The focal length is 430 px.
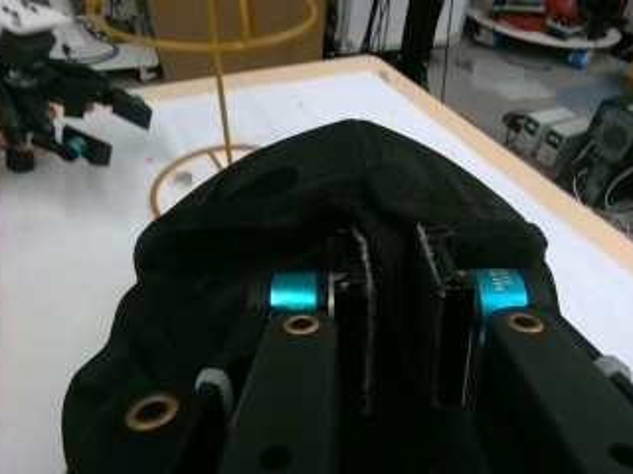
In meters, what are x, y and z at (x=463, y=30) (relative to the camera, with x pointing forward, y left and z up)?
(2.733, -0.960, 1.347)

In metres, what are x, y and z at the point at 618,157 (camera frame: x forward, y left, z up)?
(1.336, -0.983, 0.261)

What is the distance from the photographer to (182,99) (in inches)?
22.75

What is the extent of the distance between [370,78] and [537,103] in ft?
5.87

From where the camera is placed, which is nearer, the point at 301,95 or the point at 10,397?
the point at 10,397

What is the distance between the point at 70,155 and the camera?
1.184 ft

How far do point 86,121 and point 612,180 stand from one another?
154.2cm

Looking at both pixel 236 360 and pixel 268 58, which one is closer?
pixel 236 360

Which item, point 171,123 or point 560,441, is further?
point 171,123

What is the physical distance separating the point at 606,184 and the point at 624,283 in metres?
1.26

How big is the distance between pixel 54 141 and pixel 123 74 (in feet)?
6.28

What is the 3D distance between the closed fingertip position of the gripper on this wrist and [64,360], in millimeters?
281

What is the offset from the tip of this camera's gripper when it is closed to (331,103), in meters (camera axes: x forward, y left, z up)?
(0.480, -0.006, 0.190)

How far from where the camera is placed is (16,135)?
1.143ft

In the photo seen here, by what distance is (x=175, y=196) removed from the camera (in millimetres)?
435

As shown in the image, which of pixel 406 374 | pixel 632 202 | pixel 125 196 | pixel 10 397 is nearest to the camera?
pixel 406 374

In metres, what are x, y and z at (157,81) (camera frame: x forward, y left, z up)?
(2.008, 0.726, 0.712)

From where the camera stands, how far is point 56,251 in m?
0.38

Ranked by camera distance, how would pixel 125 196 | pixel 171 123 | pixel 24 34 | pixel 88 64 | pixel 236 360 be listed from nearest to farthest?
1. pixel 236 360
2. pixel 24 34
3. pixel 125 196
4. pixel 171 123
5. pixel 88 64

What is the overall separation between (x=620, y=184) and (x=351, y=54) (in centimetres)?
133.2

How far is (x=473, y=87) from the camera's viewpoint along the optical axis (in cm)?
216.4

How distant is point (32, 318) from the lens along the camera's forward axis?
32.8 centimetres

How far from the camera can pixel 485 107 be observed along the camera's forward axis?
2.01 metres

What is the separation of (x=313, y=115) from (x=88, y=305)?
35.5 centimetres

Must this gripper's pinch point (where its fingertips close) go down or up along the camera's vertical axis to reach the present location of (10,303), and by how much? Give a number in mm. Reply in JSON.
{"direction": "down", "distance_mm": 44}

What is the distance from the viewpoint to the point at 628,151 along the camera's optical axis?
4.271 feet

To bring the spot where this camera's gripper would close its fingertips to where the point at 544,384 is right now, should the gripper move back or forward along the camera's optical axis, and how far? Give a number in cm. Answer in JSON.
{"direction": "back", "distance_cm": 5.7}
